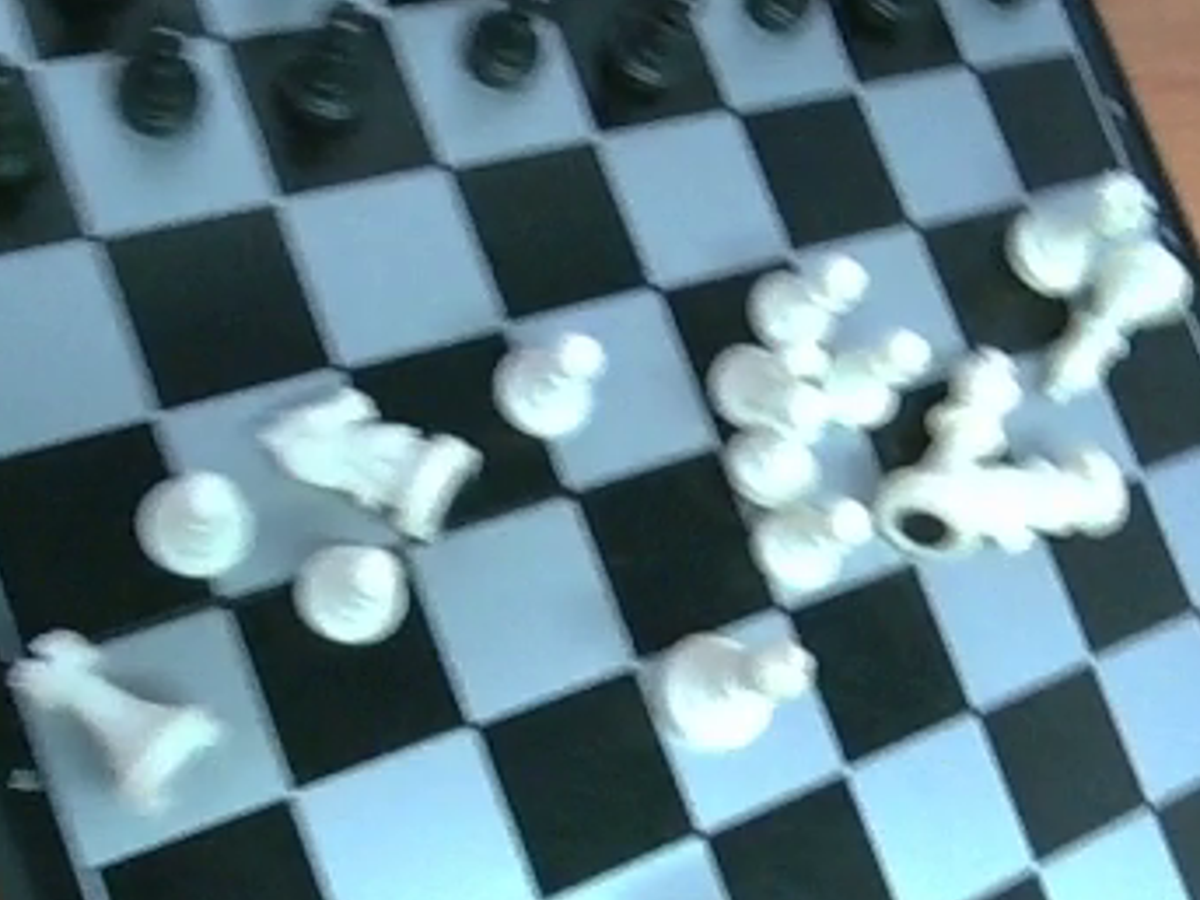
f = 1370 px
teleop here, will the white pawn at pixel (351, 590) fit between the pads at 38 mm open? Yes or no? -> yes
